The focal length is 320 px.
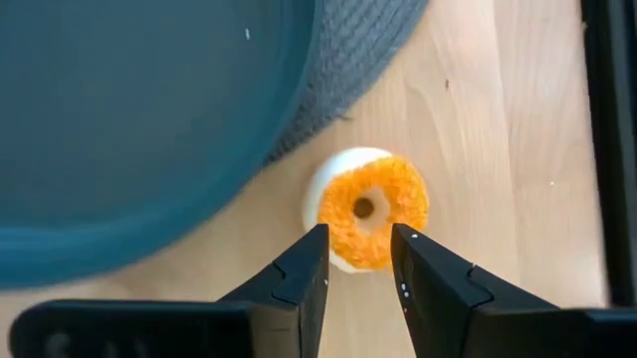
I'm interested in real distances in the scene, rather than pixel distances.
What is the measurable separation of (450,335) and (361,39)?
4.64 inches

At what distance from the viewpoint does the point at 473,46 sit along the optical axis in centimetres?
14.9

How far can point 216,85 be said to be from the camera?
11.9cm

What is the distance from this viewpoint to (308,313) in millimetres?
71

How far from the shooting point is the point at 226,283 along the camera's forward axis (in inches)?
5.35

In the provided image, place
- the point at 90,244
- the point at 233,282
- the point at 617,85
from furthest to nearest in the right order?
the point at 617,85
the point at 233,282
the point at 90,244

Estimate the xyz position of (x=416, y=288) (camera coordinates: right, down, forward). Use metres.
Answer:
(0.024, 0.027, 0.081)

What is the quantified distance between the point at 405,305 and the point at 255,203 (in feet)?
0.244

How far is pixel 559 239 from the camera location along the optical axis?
0.519 ft

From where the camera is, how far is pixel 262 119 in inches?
4.52

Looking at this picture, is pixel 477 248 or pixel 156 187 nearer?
pixel 156 187

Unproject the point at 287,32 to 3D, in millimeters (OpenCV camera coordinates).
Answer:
(-12, -52, 112)

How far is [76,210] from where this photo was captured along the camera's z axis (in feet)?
0.380

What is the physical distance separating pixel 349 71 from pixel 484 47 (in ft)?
0.220

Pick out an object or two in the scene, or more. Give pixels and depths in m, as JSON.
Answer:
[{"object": "orange donut", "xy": [371, 210], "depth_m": 0.130}]

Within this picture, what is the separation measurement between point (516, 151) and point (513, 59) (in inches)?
1.74

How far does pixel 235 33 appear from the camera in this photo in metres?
0.120

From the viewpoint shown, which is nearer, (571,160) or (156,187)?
(156,187)
